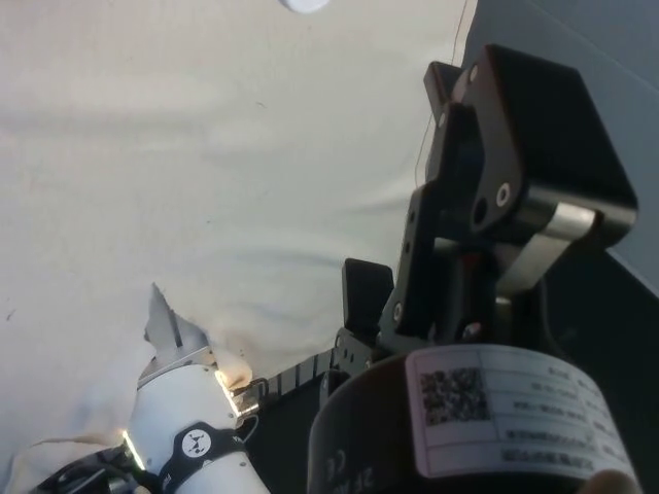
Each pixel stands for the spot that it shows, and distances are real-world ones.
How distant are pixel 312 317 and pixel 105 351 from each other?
361 mm

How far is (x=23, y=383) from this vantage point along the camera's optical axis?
0.740 m

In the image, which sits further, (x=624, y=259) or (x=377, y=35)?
(x=624, y=259)

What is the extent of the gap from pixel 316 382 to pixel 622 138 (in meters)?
0.785

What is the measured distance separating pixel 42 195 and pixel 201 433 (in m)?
0.406

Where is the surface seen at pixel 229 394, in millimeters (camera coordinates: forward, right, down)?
(928, -151, 201)

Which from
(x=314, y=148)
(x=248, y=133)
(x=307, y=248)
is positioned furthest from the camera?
(x=307, y=248)

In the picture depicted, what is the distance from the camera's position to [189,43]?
54.5 centimetres

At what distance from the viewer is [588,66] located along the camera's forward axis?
1.273 meters

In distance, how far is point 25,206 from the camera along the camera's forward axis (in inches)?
22.29

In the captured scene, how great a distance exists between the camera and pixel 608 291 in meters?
1.331

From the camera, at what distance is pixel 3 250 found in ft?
1.924

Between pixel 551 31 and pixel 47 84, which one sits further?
pixel 551 31

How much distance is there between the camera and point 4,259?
0.595m

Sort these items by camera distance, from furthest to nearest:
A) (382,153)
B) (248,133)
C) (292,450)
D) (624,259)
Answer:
(624,259) > (292,450) > (382,153) > (248,133)

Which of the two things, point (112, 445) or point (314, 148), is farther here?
point (112, 445)

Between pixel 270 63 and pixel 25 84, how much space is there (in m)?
0.223

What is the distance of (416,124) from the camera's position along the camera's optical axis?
2.692 ft

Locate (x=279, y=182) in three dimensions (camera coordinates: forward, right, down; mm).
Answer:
(745, -62, -91)

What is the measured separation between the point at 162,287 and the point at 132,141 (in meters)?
0.227

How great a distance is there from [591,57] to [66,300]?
1.085 m

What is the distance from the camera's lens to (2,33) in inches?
17.72

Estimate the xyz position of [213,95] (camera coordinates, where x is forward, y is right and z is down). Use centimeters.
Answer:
(59.7, -11.2, -15.6)
